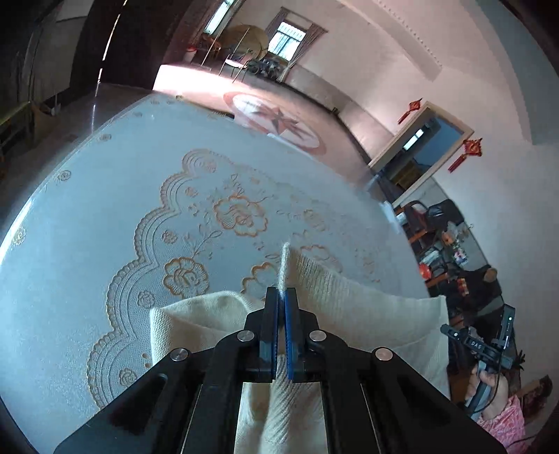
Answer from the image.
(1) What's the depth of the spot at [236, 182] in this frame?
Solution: about 15.2 inches
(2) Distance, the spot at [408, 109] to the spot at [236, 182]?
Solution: about 219.7 inches
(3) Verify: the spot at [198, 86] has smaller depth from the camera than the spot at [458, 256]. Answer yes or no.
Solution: no
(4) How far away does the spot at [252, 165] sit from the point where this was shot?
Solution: about 17.7 inches
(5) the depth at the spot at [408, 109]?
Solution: about 151.0 inches
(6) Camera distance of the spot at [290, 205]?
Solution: about 17.1 inches
